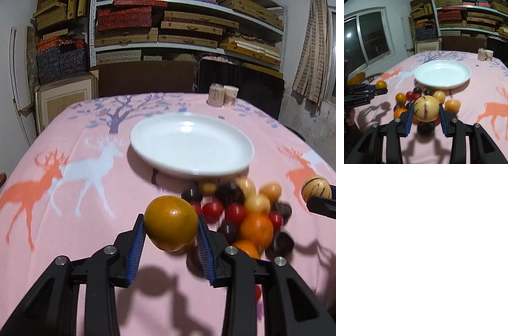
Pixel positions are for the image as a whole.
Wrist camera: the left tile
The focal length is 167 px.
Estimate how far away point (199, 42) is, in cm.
108.1
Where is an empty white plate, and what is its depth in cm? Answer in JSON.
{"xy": [192, 144], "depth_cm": 35.6}
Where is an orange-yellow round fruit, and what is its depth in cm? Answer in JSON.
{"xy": [171, 223], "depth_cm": 9.6}
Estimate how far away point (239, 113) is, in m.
0.579
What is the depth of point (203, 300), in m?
0.139
